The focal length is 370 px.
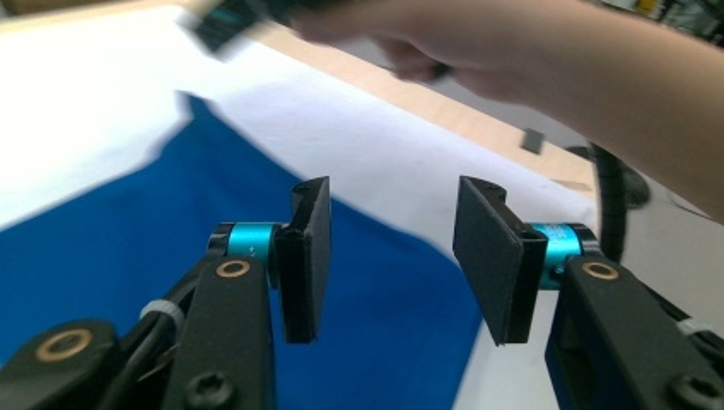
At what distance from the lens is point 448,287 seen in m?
0.217

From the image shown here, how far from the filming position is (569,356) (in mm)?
74

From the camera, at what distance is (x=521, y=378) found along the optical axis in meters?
0.190

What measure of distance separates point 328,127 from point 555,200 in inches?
7.92

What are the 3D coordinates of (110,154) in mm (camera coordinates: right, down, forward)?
(-172, -34, 251)

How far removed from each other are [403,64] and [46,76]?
29.7 centimetres

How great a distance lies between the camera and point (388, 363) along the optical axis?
180mm

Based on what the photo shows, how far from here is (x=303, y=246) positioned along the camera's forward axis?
8.0 cm

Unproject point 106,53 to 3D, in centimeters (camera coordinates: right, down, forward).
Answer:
(-23.8, -14.1, 34.3)

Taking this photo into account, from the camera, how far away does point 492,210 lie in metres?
0.090

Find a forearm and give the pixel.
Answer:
(564, 67)

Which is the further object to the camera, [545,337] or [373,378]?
[545,337]

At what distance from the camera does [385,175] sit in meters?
0.289

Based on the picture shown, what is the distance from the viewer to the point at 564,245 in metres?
0.081

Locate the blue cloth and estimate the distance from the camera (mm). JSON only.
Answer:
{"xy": [169, 248], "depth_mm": 198}

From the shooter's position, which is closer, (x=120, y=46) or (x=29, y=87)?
(x=29, y=87)

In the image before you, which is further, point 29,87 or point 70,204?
point 29,87

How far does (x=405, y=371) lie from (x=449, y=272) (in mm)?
69

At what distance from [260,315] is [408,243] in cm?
18.0
